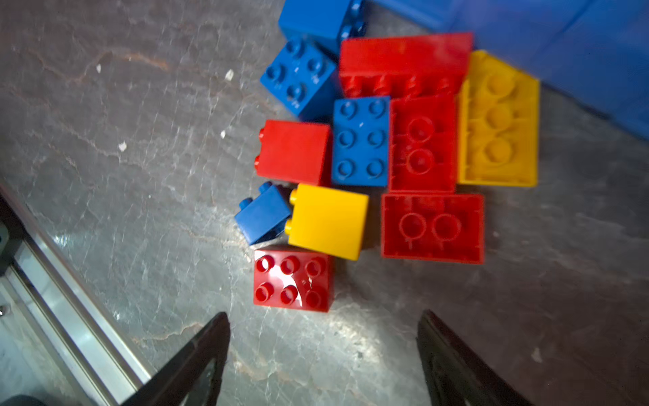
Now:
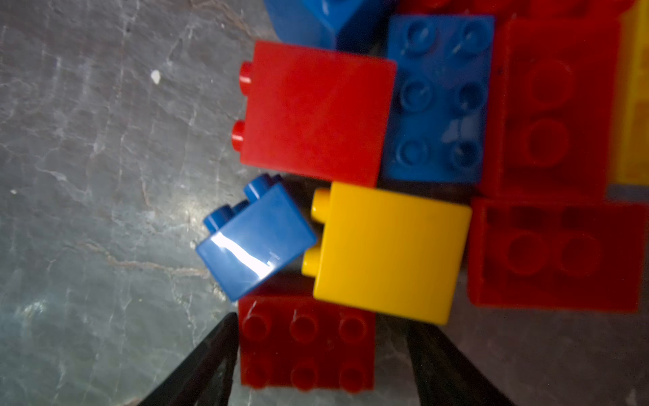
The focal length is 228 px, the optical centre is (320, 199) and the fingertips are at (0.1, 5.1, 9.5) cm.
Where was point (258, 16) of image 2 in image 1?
[275, 100]
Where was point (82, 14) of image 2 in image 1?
[192, 105]
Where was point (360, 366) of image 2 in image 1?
[318, 291]
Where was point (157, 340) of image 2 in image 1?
[211, 286]
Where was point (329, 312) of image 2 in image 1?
[301, 259]
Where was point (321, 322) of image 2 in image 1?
[296, 264]
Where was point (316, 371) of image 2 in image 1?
[293, 293]
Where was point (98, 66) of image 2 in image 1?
[196, 130]
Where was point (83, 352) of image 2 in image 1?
[172, 290]
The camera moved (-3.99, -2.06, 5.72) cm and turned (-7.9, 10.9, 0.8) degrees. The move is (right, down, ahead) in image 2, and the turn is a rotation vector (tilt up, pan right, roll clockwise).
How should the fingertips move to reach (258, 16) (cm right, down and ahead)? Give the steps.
In image 1: (275, 100)
Lens distortion: small
With the camera's turn undone = (275, 100) rotated by (7.9, -10.9, -0.8) degrees = (220, 53)
Parallax in x = 220 - 258 = -38 px
Pixels from centre = 220 - 320 = -100 px
Depth = (focal length * move right - pixels from centre * move ahead) / parallax = (228 * (-3.99) - (-100) * 5.72) / (-38) = (-909.72 - (-572)) / (-38) = -337.72 / (-38) = 8.9 cm
Right of the camera ≈ -2.4 cm
Down from the camera ≈ -6.6 cm
Offset = (right, down, depth) - fingertips = (-2.4, -6.6, 8.9) - (0.1, 5.1, 9.5) = (-2.5, -11.7, -0.6) cm
Between the fingers? no
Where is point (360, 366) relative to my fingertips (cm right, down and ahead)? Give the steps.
In image 1: (318, 291)
Lens distortion: small
With the camera's turn undone = (318, 291) rotated by (7.9, -10.9, -0.8) degrees = (276, 258)
Parallax in y = 258 - 366 = -108 px
Pixels from centre = 258 - 199 = 59 px
Depth = (focal length * move down - pixels from centre * move ahead) / parallax = (228 * (-2.06) - 59 * 5.72) / (-108) = (-469.68 - 337.48) / (-108) = -807.16 / (-108) = 7.5 cm
Right of the camera ≈ 1.3 cm
Down from the camera ≈ 5.1 cm
Offset = (right, down, depth) - fingertips = (1.3, 5.1, 7.5) - (0.1, 5.1, 9.5) = (1.2, 0.0, -2.0) cm
Between the fingers? yes
